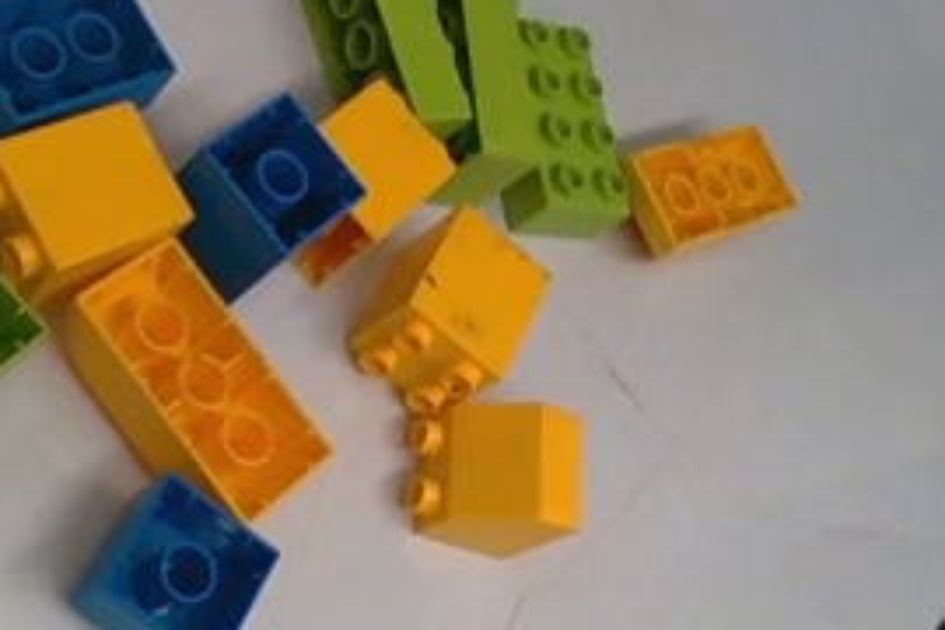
Prompt: In the image, is the small blue brick at [176, 586] up or down from the orange-yellow brick at [166, 358]?
A. down
B. up
Response: A. down

Prompt: Based on the image, is the orange-yellow brick at [166, 358] more than 8.7 cm across?
A. Yes
B. No
Response: B. No

Prompt: In this wrist photo, which way must the small blue brick at [176, 586] be shifted sideways to sit at the horizontal centre?
A. right
B. left
Response: A. right

